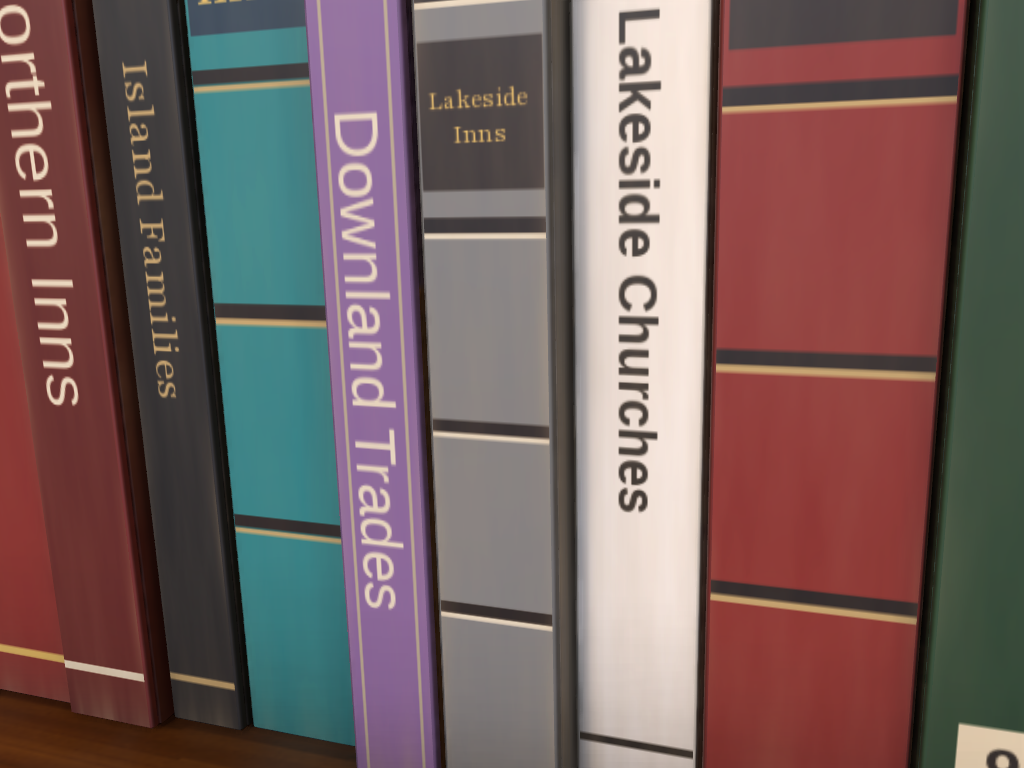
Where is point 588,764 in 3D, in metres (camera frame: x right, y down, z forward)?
(0.018, 0.089, 0.215)

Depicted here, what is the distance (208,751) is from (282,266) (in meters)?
0.125

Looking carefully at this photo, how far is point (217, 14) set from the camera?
7.92 inches

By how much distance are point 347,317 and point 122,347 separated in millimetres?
66

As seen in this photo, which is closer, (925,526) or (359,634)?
(925,526)

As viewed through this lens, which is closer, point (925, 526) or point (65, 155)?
point (925, 526)

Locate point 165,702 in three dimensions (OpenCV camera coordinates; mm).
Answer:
(-93, 85, 246)

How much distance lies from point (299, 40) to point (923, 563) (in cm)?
16.7

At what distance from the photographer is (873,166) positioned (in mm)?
166

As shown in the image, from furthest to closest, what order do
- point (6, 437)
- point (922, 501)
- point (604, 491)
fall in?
point (6, 437) → point (604, 491) → point (922, 501)

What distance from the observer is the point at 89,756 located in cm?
23.2

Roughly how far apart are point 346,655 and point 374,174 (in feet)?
0.385

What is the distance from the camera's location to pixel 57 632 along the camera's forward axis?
25.1 cm

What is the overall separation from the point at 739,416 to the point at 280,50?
0.408 ft

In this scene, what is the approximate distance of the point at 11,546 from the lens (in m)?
0.250

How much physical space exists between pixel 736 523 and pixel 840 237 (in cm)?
6.1

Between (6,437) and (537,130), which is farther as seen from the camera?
(6,437)

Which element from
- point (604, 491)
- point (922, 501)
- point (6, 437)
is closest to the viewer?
point (922, 501)

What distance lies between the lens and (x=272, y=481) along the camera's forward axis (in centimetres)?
22.3

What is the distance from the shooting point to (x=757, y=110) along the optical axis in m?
0.171

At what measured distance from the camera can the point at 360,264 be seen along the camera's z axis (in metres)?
0.193

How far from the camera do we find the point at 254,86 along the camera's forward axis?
20.2cm

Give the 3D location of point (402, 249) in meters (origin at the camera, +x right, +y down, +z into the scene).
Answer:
(-0.023, -0.028, 0.190)
